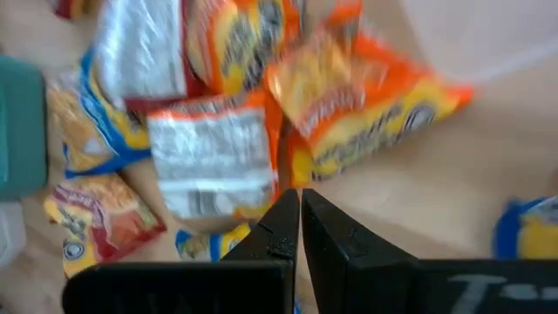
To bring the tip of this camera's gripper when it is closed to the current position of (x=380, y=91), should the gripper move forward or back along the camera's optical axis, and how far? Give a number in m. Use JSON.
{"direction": "forward", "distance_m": 0.061}

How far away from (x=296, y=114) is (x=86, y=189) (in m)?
0.271

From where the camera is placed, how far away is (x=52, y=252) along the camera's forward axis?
420 mm

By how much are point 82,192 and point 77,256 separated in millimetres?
69

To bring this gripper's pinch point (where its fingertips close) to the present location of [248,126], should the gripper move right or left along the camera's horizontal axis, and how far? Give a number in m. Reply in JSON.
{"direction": "left", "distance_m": 0.032}

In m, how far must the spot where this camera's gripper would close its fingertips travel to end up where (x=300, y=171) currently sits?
0.108

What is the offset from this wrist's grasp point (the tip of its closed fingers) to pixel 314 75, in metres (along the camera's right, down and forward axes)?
(0.012, -0.067, 0.062)

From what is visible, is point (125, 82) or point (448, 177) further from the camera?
point (125, 82)

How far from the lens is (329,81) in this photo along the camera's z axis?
17.2 cm

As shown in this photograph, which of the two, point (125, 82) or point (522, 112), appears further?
point (125, 82)

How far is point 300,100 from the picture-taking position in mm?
174

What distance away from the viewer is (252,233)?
0.071 meters

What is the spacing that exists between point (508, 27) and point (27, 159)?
0.520m

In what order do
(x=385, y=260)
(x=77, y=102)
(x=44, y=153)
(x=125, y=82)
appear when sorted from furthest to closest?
(x=44, y=153), (x=77, y=102), (x=125, y=82), (x=385, y=260)

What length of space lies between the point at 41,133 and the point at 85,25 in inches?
6.31

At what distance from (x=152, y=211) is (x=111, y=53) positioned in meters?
0.171

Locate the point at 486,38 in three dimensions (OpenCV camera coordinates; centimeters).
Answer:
(13.6, -7.6, 18.2)

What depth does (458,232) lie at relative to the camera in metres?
0.199

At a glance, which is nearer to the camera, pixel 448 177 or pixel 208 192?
pixel 448 177

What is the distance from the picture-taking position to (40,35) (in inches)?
15.08

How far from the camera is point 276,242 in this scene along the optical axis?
0.065 metres

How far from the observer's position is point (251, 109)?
0.211 meters

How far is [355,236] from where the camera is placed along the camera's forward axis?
2.67 inches

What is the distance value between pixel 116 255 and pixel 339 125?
28.5 centimetres

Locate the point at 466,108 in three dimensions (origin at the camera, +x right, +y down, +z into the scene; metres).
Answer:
(0.129, -0.032, 0.191)

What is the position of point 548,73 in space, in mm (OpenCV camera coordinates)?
(166, -50, 172)

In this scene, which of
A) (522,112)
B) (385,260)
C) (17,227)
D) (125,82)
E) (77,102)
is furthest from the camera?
(17,227)
